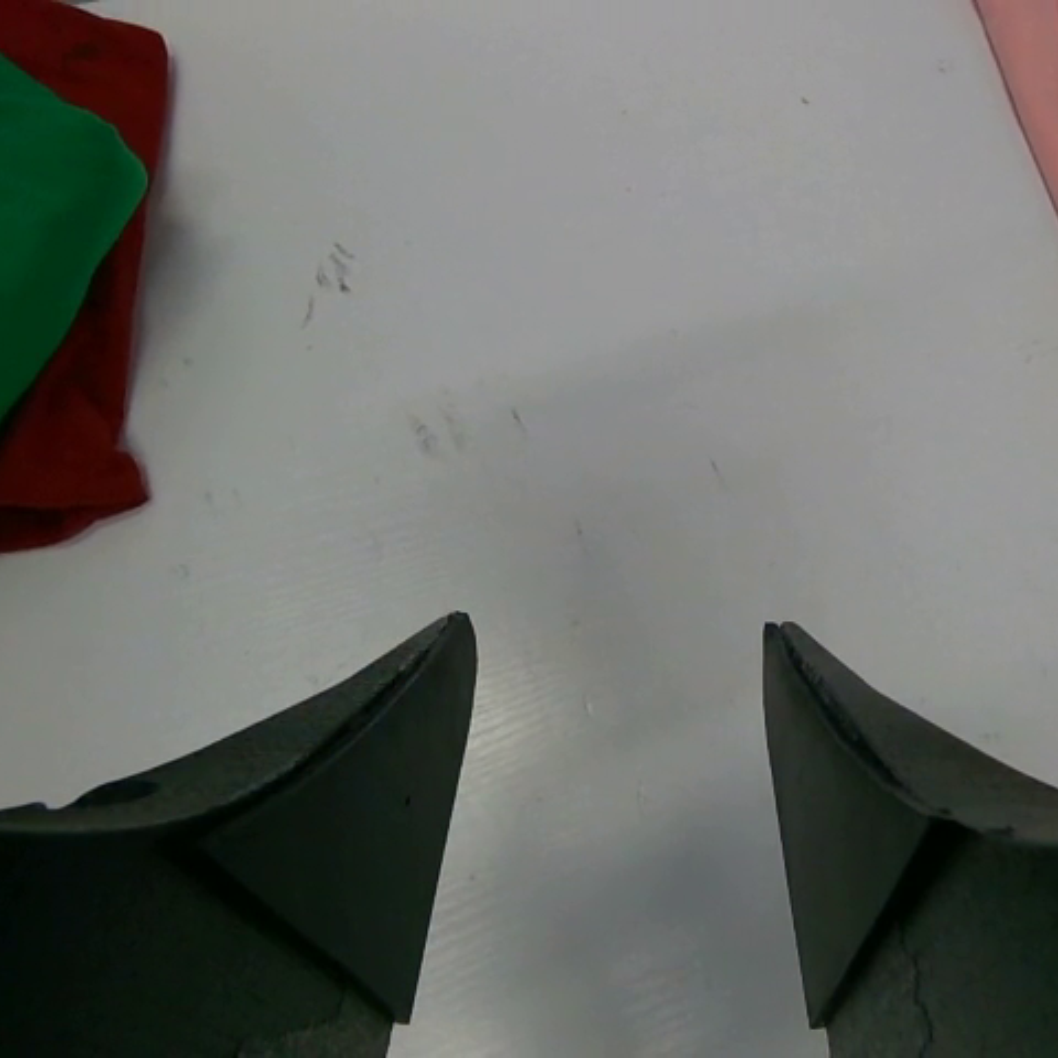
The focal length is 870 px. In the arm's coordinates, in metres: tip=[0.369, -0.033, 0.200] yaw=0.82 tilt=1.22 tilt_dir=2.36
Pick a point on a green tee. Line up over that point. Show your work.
Green tee: at (14, 221)
Going straight down, the gripper lands at: (585, 743)
Offset right in the picture ≈ -0.199 m
Offset up in the picture ≈ 0.156 m
Picture right, in the arm's axes = (cos(yaw), sin(yaw)) = (cos(0.82), sin(0.82)) = (0.682, 0.731)
Picture up, in the arm's axes = (-sin(yaw), cos(yaw)) = (-0.731, 0.682)
Move = offset right · picture right + offset up · picture up = -0.199 · (0.682, 0.731) + 0.156 · (-0.731, 0.682) = (-0.250, -0.039) m
Target = tip + move = (0.369, -0.033) + (-0.250, -0.039) = (0.119, -0.072) m
Length of the move = √((-0.250)² + (-0.039)²) = 0.253 m
Lined up before moving (within 0.02 m)? 0.253 ≥ 0.02, so no
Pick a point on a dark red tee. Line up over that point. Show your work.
Dark red tee: at (80, 441)
Going straight down, the gripper lands at: (585, 743)
Offset right in the picture ≈ -0.191 m
Offset up in the picture ≈ 0.099 m
Picture right, in the arm's axes = (cos(yaw), sin(yaw)) = (cos(0.82), sin(0.82)) = (0.682, 0.731)
Picture up, in the arm's axes = (-sin(yaw), cos(yaw)) = (-0.731, 0.682)
Move = offset right · picture right + offset up · picture up = -0.191 · (0.682, 0.731) + 0.099 · (-0.731, 0.682) = (-0.203, -0.072) m
Target = tip + move = (0.369, -0.033) + (-0.203, -0.072) = (0.166, -0.105) m
Length of the move = √((-0.203)² + (-0.072)²) = 0.215 m
Lined up before moving (within 0.02 m)? 0.215 ≥ 0.02, so no
